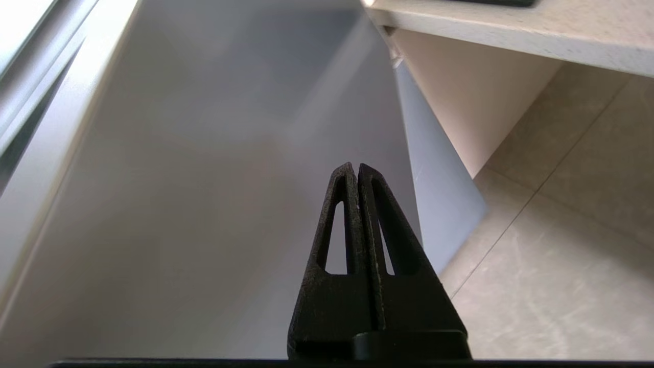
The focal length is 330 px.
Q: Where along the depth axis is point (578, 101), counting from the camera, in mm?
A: I'd say 1153 mm.
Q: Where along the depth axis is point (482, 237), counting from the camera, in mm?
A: I'd say 1161 mm.
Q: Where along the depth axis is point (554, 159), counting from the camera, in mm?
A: I'd say 1127 mm.
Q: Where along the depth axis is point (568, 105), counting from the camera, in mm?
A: I'd say 1167 mm.
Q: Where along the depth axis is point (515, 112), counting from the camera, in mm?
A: I'd say 1081 mm.
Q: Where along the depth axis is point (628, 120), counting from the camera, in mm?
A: I'd say 1054 mm.
